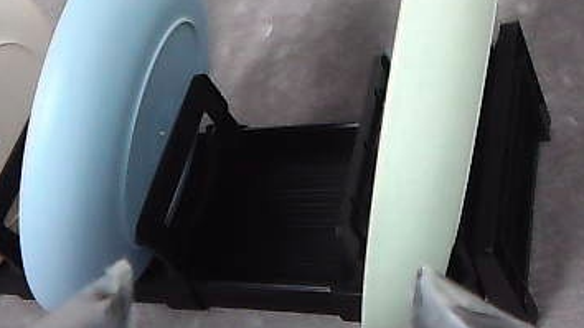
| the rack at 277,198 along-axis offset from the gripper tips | 28.0 cm |
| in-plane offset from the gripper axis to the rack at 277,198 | 0.3 cm right, 11.4 cm down |
